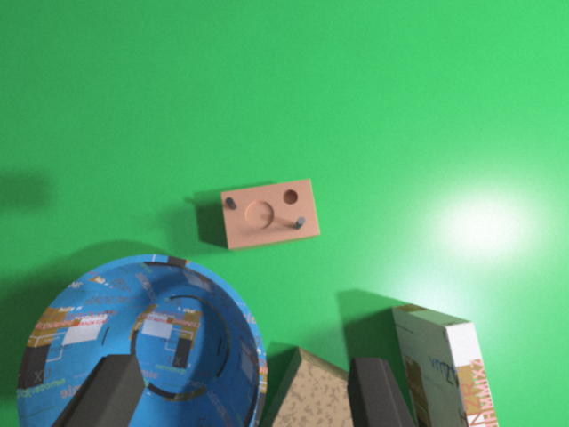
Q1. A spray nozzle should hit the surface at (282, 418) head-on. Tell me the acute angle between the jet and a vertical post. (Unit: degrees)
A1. 1

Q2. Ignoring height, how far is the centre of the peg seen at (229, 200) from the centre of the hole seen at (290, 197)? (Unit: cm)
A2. 5

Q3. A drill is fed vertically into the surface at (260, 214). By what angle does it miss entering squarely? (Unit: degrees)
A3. 0

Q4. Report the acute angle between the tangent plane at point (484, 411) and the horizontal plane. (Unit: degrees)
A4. 0

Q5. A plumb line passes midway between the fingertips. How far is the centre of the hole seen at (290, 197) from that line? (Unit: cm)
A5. 9

